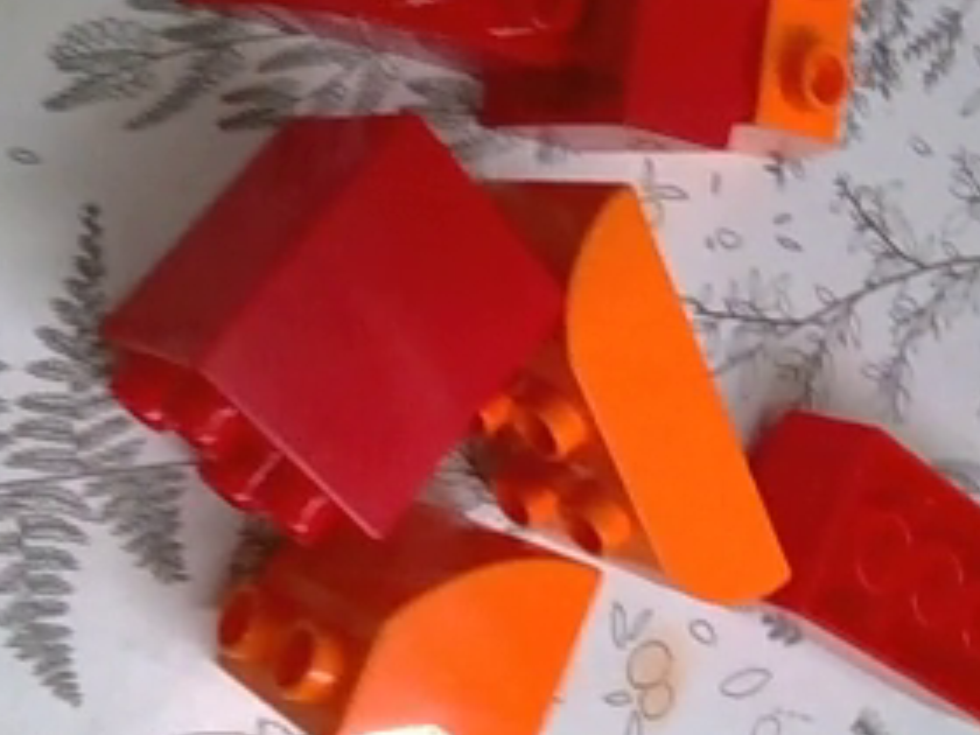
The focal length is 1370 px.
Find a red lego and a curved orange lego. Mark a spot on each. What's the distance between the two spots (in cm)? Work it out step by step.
Red lego: at (915, 572), depth ≈ 22.0 cm
Curved orange lego: at (610, 446), depth ≈ 17.2 cm
Difference in the image plane ≈ 6.2 cm
Depth difference = 22.0 - 17.2 = 4.8 cm
Straight-line distance = sqrt(difference in the image plane^2 + depth difference^2) = sqrt(6.2^2 + 4.8^2) = 7.8 cm
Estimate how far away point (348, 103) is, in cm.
18.5
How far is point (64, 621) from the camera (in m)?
0.168
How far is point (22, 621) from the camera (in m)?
0.165
